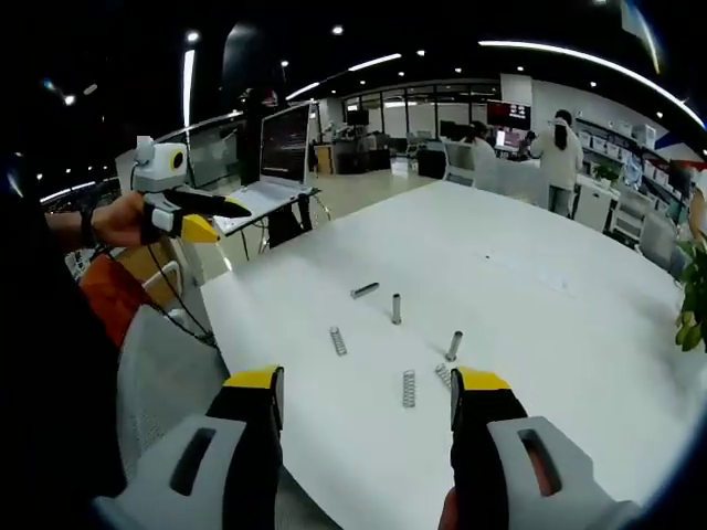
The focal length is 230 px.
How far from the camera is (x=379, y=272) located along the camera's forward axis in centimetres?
50.7

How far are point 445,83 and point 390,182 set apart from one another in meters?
3.393

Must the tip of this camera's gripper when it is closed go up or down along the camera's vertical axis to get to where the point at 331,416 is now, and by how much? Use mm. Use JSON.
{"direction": "down", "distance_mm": 126}

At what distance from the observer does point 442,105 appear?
4.572 meters

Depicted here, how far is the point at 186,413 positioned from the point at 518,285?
0.628 m

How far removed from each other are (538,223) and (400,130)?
223.51 inches

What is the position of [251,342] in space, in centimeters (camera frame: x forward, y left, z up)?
(36.6, 19.6, -12.9)

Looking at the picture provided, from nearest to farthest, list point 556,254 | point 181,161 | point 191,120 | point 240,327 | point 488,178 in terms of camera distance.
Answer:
point 181,161 → point 240,327 → point 556,254 → point 488,178 → point 191,120

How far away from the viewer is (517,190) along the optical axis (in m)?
1.034

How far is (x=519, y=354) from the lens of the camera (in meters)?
0.289

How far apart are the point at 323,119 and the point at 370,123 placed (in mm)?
1228

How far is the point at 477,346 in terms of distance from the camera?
1.052ft

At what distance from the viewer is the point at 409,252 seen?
22.18 inches

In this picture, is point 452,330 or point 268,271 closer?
point 452,330

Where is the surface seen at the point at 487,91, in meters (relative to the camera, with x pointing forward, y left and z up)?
(3.753, -2.987, 4.272)

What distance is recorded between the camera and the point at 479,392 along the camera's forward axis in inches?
3.21

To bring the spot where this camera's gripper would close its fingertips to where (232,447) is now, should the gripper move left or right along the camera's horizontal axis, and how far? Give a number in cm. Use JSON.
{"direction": "left", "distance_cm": 4.1}

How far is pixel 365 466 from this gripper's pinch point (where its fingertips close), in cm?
17.8

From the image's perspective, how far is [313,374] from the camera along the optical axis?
31.1 centimetres

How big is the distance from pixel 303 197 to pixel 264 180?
303mm

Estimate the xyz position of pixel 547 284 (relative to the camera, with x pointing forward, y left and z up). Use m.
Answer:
(0.410, -0.419, -0.033)

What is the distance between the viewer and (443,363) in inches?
11.95

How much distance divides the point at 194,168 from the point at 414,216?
604.7 cm

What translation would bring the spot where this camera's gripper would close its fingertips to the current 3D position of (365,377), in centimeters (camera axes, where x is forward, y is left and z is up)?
(17.8, 0.1, -8.8)

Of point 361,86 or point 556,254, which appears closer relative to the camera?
point 556,254

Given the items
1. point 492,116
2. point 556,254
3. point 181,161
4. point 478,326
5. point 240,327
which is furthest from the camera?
point 492,116

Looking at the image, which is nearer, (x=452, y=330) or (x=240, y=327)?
(x=452, y=330)
